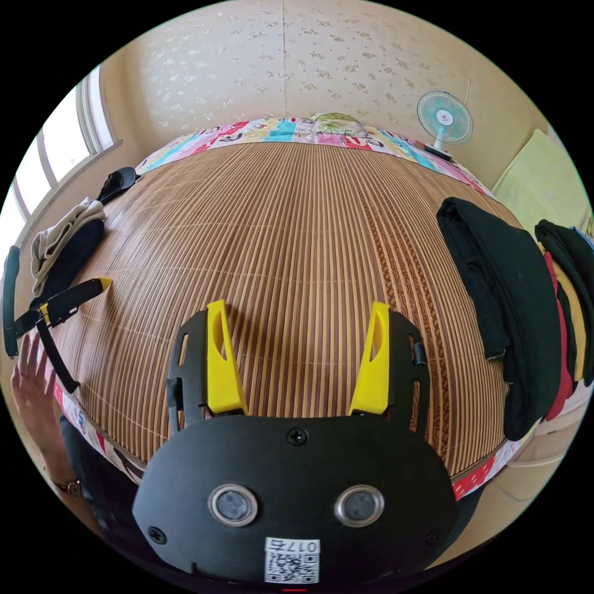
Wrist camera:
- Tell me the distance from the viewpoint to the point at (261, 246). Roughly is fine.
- The distance between the lens and the point at (261, 246) is 198 millimetres.
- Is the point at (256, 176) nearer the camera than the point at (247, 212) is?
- Nope
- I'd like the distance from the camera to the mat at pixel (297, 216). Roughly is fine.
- Looking through the camera, the mat at pixel (297, 216) is about 227 millimetres away.
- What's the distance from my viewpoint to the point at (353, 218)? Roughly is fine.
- The point at (353, 218) has a depth from the camera of 229 millimetres.
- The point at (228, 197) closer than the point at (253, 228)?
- Nope
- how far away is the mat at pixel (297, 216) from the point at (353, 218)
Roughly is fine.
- The point at (353, 218) and the mat at pixel (297, 216) are 82 millimetres apart.
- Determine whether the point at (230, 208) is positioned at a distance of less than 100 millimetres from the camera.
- Nope
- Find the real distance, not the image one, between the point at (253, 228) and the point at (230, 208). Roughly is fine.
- Going straight from the point at (253, 228) to the point at (230, 208) covers 73 millimetres.
